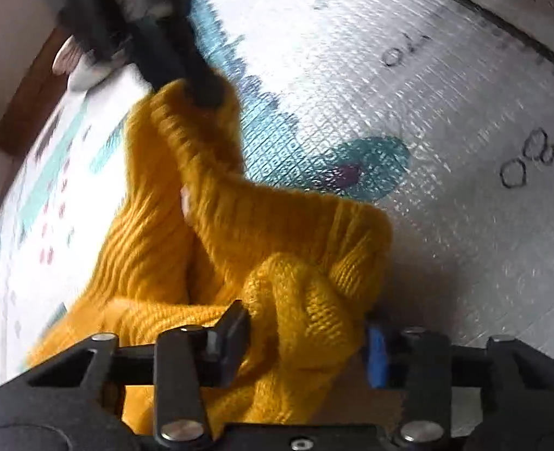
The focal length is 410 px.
Guess how far the spot at pixel [530, 207] is from the lens. In centimeters, please.
11.3cm
camera to the yellow knit sweater @ [246, 216] distance pls
In centimeters, please.
14.2cm
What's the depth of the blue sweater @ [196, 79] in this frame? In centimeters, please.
Not in view
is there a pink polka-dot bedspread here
Nope
Find the printed play mat. Give the pixel, then the depth in centimeters.
[464, 112], 14.4cm
